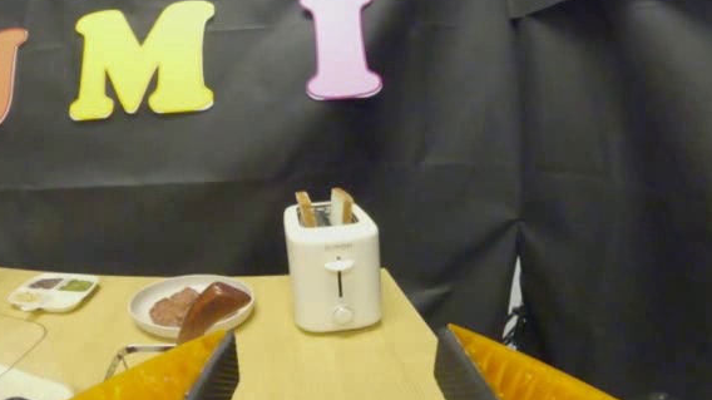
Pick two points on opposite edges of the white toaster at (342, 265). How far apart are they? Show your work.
True size ≈ 11.7 cm
Edges: (290, 269), (379, 263)
Apparent size = √((379 − 290)² + (269 − 263)²) = 89 px
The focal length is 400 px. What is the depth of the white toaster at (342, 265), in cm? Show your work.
Distance from the camera = focal length × true size / apparent size = 400 × 11.7 / 89 = 52.6 cm
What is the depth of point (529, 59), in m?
0.811
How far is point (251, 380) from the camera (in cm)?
40.5
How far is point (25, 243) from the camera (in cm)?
77.5
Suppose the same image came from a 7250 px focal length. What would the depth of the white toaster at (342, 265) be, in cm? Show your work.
Distance from the camera = focal length × true size / apparent size = 7250 × 11.7 / 89 = 953.1 cm
